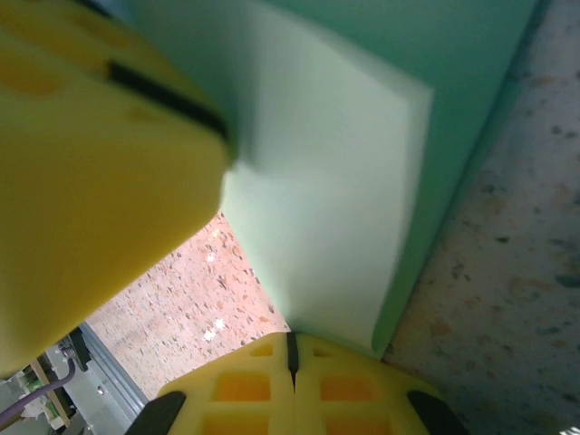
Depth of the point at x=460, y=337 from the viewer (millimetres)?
About 60 mm

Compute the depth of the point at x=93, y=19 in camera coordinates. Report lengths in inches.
About 2.6 in

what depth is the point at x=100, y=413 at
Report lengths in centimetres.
About 50.0 cm

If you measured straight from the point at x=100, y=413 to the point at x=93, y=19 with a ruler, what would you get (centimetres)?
About 58.5 cm

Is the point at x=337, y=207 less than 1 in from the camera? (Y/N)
N

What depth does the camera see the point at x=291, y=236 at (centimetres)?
About 7.6 cm

